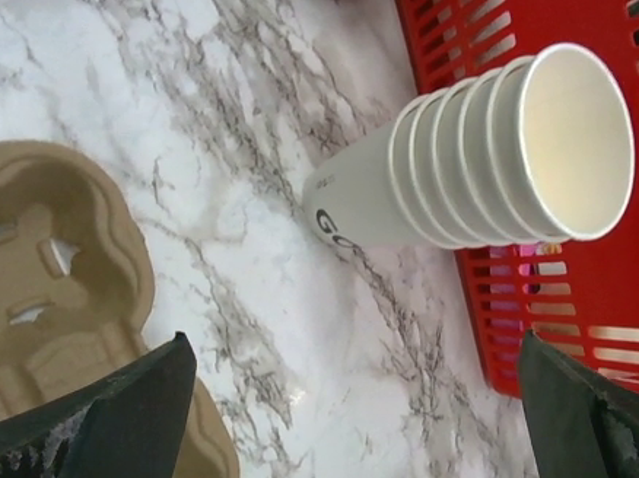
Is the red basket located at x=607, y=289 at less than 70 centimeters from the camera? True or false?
true

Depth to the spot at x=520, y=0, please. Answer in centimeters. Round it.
Around 36 centimeters.

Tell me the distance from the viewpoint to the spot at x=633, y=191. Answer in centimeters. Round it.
Its depth is about 32 centimeters.

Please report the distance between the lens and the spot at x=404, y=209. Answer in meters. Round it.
About 0.30 meters from the camera.

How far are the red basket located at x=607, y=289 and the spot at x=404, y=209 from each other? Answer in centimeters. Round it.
Roughly 15 centimeters in a straight line.

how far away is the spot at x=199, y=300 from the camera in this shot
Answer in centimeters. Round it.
That's 35 centimeters.

